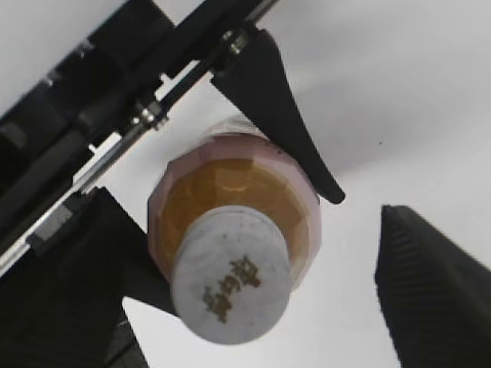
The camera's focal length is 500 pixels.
Along the approach direction, how far must the gripper still advance to reach the bottle @ [227, 191]?

3.9 centimeters

Distance of the cap @ [233, 273] from the gripper fingertips?

0.8 centimeters

How far is the bottle @ [227, 191] displaced sideways from the gripper fingers?

0.8 centimeters left

